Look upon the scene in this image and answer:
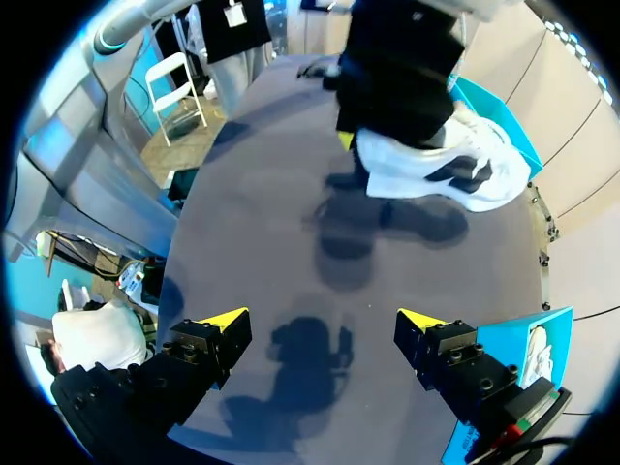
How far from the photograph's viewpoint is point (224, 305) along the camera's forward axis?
1.008 ft

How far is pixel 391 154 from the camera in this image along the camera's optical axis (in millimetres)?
190

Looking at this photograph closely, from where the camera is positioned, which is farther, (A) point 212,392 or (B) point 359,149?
(A) point 212,392

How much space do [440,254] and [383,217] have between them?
137 millimetres

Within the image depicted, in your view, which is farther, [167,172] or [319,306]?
[167,172]

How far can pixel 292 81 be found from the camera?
0.534 meters

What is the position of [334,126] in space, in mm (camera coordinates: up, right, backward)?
(278, 27, -453)

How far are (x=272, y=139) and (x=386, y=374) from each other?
0.537 meters

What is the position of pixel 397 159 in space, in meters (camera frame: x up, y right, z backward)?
(0.083, 0.077, -0.192)

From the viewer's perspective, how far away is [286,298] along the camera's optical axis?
31.8 cm

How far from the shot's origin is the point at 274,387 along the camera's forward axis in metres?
0.265

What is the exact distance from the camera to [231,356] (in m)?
0.084

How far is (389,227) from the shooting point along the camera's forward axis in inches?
14.43

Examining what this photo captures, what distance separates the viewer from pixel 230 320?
9.4 centimetres

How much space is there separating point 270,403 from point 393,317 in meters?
0.262

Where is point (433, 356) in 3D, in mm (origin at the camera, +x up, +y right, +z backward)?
(-47, 44, -63)

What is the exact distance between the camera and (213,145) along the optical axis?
42.5 cm

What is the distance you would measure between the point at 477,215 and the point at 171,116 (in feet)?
9.368

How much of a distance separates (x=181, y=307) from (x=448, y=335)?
40.4cm

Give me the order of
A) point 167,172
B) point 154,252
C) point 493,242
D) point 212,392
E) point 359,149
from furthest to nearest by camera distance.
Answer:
point 167,172 → point 154,252 → point 493,242 → point 212,392 → point 359,149

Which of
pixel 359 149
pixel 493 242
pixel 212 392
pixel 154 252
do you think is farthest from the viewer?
pixel 154 252

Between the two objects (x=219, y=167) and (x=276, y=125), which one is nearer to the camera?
(x=219, y=167)

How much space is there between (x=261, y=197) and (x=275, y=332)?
0.250 meters
